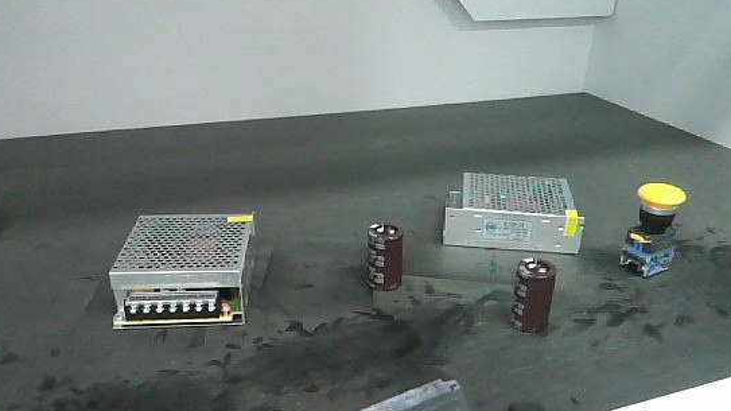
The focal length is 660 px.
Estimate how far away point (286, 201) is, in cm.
72.3
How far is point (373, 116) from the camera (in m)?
1.014
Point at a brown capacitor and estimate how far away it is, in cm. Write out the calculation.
Location: (537, 274)
Opposite edges: (529, 330), (538, 259)
Span in the image = √((538 − 529)² + (330 − 259)²) = 72 px
Actual span ≈ 5.5 cm
Distance from the camera = focal length × actual span ÷ span in the image = 660 × 5.5 ÷ 72 = 50.4 cm
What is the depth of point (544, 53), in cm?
111.7
